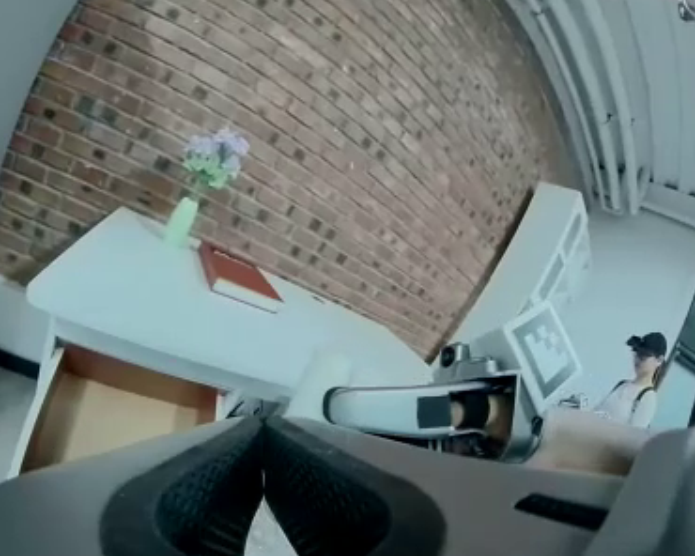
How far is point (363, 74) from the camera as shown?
96.0 cm

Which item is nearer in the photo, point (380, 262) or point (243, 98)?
point (243, 98)

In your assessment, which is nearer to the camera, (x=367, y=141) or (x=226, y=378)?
(x=226, y=378)

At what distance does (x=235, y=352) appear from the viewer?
41.4 cm

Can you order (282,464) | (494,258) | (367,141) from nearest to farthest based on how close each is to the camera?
(282,464) < (367,141) < (494,258)

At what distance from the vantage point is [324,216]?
1.099m

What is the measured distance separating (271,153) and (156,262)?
57.4cm

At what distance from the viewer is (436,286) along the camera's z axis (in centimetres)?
164.4

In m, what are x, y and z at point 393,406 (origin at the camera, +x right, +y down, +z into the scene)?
(0.032, 0.081, 0.177)

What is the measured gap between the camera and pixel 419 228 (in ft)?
4.587

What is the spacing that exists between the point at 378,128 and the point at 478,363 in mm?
1083

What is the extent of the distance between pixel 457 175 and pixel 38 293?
159.6 cm

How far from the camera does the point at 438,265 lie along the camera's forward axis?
158.0 cm

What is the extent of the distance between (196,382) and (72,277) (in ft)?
0.945

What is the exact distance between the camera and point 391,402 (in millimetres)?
177

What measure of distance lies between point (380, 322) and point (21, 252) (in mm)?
1591

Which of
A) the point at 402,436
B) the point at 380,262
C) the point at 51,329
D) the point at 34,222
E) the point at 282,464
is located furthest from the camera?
the point at 380,262

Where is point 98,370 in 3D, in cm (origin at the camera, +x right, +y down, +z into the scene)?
(-42.9, 17.3, 36.1)

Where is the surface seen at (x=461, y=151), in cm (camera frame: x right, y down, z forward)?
(57.8, -60.8, 136.0)

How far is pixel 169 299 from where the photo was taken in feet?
1.372

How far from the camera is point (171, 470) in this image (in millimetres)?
52

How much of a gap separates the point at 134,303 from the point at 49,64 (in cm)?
84.3

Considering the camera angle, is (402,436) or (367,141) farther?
(367,141)
